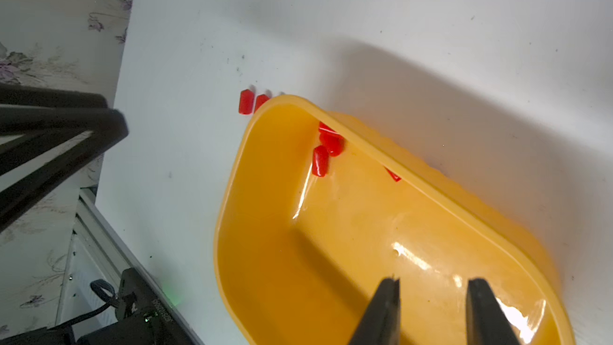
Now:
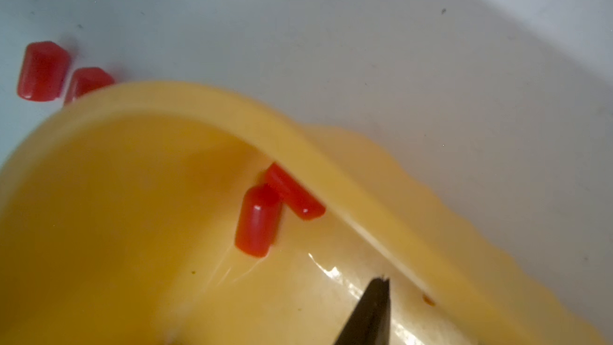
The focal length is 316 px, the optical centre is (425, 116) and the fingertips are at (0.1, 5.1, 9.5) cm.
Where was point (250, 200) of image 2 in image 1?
[316, 152]
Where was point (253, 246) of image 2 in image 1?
[319, 171]
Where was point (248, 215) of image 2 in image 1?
[315, 159]
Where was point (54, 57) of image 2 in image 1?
[249, 95]
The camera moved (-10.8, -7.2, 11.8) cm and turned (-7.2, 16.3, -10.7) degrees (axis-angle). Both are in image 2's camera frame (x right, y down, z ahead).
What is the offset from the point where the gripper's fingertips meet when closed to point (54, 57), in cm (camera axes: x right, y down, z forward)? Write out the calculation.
Same point in image 1: (249, 95)
Lens distortion: small
Without the rotation = (249, 95) rotated by (7.2, -16.3, 10.7) degrees = (111, -7)
Disparity in y = -7 - 57 = -64 px
Pixels from centre = -7 - 116 = -123 px
Depth = (focal length * move down - pixels from centre * move ahead) / disparity = (316 * (-7.2) - (-123) * 11.8) / (-64) = (-2275.2 - (-1451.4)) / (-64) = -823.8 / (-64) = 12.9 cm
Right of the camera = (x - centre x) * depth / focal length = (54 - 425) * 12.9 / 316 = -15.1 cm
Down from the camera = (y - centre y) * depth / focal length = (57 - 116) * 12.9 / 316 = -2.4 cm
Offset = (right, down, depth) - fingertips = (-15.1, -2.4, 12.9) - (0.1, 5.1, 9.5) = (-15.2, -7.5, 3.4) cm
Is that point where the fingertips would close? no
